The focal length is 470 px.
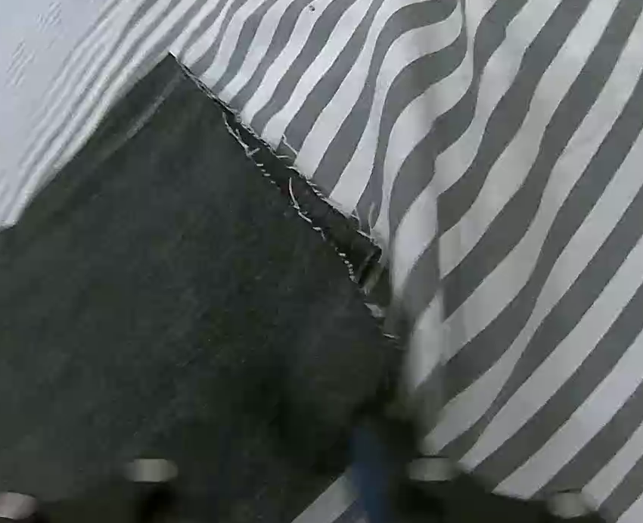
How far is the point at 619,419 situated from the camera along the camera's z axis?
82 mm

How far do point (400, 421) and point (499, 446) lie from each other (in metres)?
0.023

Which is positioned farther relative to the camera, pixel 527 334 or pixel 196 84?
pixel 196 84

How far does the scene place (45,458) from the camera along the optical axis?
0.142m

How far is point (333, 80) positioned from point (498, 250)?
0.071m

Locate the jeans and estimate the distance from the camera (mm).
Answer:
[178, 316], 134 mm

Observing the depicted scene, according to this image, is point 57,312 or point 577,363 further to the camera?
point 57,312

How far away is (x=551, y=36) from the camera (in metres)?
0.108

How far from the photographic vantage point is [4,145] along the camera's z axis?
23.6cm

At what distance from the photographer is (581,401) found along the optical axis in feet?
0.284

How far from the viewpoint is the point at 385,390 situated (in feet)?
0.342

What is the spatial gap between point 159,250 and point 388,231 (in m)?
0.076

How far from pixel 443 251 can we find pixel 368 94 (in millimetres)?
52

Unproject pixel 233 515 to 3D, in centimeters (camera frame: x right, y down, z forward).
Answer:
(-2.3, 7.0, 11.3)

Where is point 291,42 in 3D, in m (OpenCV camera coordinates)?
(-0.009, -0.075, 0.147)

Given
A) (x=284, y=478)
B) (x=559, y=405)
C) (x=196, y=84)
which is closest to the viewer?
(x=559, y=405)

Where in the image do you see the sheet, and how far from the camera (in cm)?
(594,126), 9.9 cm

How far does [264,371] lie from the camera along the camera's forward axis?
0.388 feet

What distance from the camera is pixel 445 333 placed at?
3.99 inches
